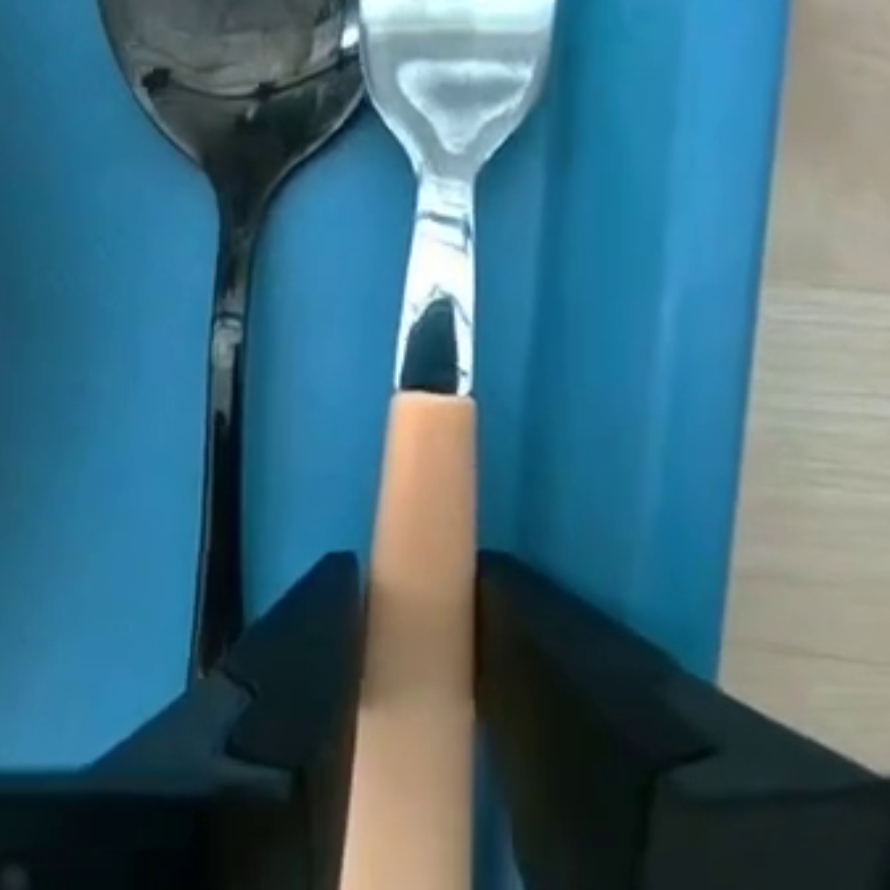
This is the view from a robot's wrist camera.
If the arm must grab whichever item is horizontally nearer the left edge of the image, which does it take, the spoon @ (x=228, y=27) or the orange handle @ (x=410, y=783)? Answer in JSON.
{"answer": "the spoon"}
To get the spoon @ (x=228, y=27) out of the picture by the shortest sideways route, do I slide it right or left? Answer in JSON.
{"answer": "left"}
